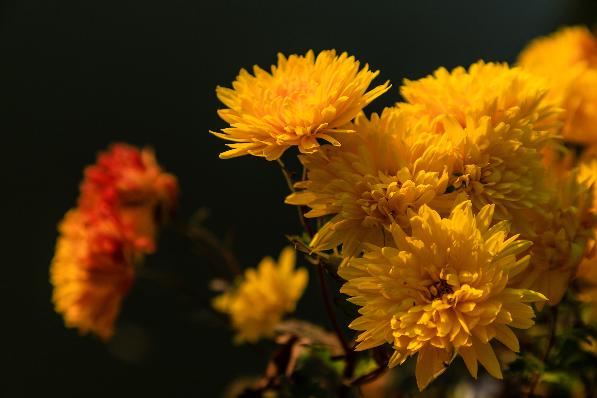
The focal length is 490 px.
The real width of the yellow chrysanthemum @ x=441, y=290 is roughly 5.1 cm.
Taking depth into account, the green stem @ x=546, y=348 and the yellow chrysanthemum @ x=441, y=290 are 6.3 cm apart.
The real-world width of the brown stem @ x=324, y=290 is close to 0.3 cm.
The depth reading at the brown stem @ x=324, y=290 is 17.0 cm.
